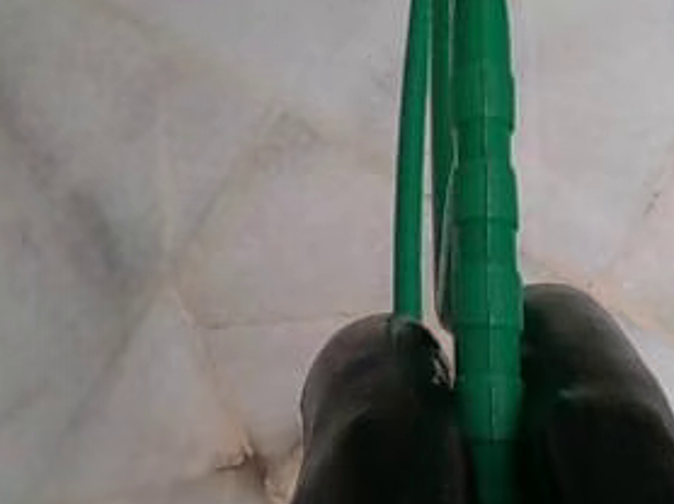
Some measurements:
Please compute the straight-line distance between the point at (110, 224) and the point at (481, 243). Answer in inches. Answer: 24.7
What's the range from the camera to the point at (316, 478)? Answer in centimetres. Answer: 6.7
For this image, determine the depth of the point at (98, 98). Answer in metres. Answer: 0.699
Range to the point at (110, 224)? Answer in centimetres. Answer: 68.3
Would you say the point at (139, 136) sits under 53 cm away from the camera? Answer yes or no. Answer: No.
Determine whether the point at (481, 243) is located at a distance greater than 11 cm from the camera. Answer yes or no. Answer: No.
